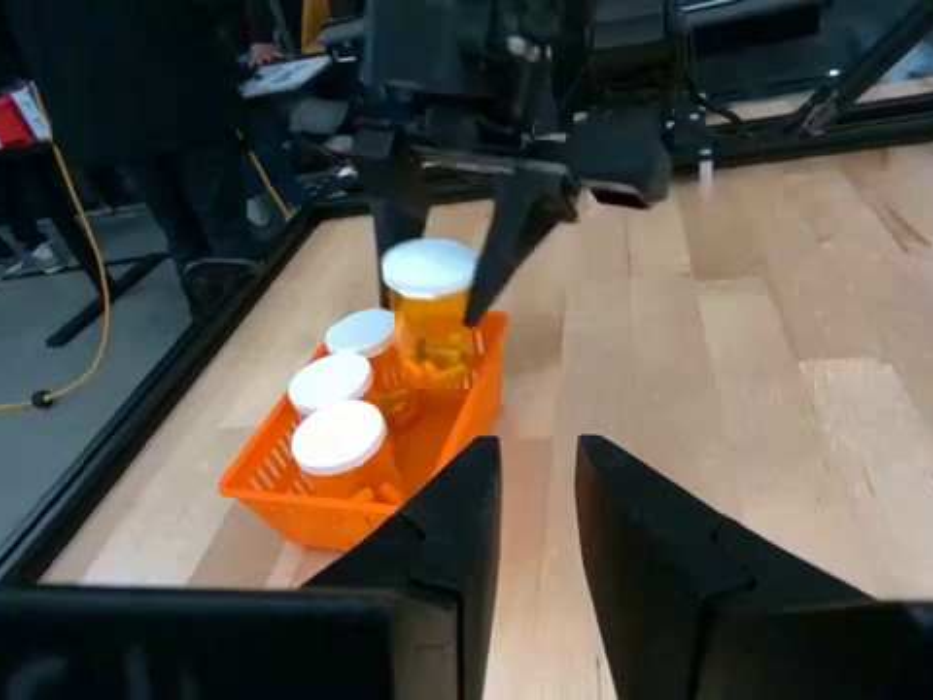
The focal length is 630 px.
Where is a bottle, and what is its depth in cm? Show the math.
Location: (360, 333)
Endpoints: (348, 316), (416, 406)
Apparent span = sqrt((416 - 348)^2 + (406 - 316)^2) = 113 px
Actual span: about 7.0 cm
Distance = focal length * actual span / apparent span = 630 * 7.0 / 113 = 39.0 cm
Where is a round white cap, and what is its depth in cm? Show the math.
Location: (333, 380)
Endpoints: (288, 394), (369, 368)
Apparent span = sqrt((369 - 288)^2 + (394 - 368)^2) = 85 px
Actual span: about 4.7 cm
Distance = focal length * actual span / apparent span = 630 * 4.7 / 85 = 34.8 cm
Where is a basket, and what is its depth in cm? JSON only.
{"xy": [329, 524], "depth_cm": 30.5}
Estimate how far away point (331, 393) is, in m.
0.34
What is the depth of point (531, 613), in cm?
27.7
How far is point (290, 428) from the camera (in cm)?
34.5
